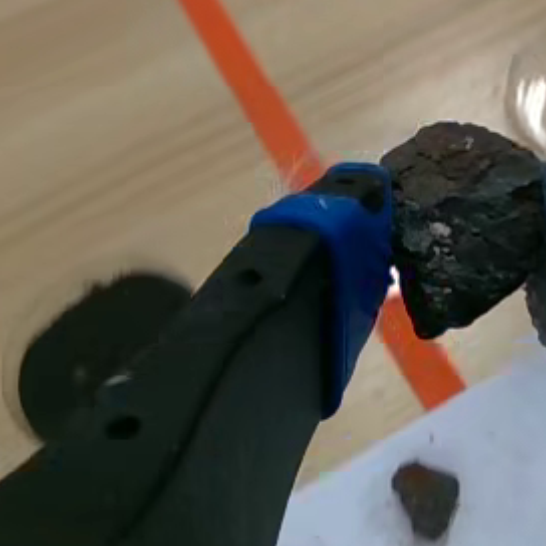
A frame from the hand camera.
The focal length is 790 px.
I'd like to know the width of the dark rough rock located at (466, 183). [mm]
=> roughly 27 millimetres
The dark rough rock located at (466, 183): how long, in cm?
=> My estimate is 4 centimetres.
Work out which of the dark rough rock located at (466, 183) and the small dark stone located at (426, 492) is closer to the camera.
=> The dark rough rock, it seems.
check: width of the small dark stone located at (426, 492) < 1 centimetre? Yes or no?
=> no
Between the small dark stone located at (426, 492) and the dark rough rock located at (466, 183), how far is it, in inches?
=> Somewhere around 7 inches.
